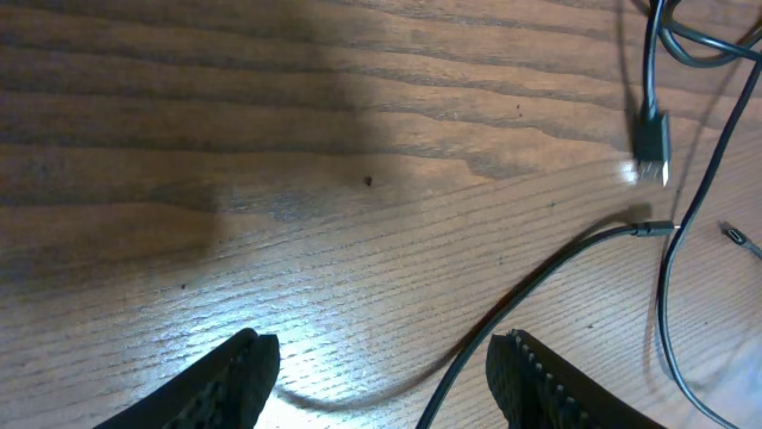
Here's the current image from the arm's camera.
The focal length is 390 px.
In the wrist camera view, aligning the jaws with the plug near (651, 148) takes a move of 15 centimeters right and 1 centimeter up.
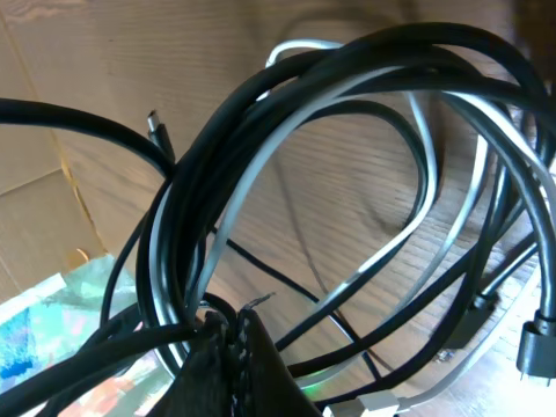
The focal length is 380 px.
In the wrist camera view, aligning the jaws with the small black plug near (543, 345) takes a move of 11 centimeters right and 2 centimeters down.
